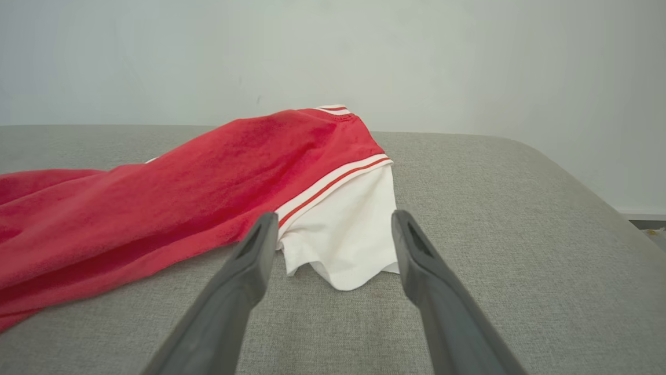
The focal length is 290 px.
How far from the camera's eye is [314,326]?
176 mm

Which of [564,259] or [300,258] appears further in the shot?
[564,259]

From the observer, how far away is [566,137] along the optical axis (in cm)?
64.6

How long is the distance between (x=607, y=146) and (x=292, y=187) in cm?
82.4

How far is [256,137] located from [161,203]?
0.303 ft

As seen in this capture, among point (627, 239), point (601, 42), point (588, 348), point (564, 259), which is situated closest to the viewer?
point (588, 348)

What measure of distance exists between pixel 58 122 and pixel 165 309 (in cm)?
75.0

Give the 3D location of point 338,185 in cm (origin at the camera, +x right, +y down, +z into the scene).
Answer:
(0.5, -0.2, 24.2)

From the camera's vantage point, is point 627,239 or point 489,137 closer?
point 627,239

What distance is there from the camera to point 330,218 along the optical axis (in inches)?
8.79

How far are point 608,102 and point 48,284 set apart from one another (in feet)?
3.112

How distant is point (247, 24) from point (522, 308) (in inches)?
24.49

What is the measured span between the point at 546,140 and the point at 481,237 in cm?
57.8

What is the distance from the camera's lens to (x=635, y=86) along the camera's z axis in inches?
22.96

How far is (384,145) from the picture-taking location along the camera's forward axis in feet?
1.333

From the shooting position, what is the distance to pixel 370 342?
0.168m

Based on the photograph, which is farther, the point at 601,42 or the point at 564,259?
the point at 601,42

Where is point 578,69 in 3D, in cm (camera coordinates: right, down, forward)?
(51.9, -25.1, 57.6)

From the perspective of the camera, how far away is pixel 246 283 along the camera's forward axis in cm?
8.0

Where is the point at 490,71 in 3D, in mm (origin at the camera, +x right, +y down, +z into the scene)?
(328, -242, 587)

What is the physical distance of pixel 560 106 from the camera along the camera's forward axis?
2.012 feet

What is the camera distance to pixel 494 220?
0.263m

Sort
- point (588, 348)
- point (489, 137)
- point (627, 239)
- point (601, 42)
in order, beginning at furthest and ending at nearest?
point (601, 42) → point (489, 137) → point (627, 239) → point (588, 348)
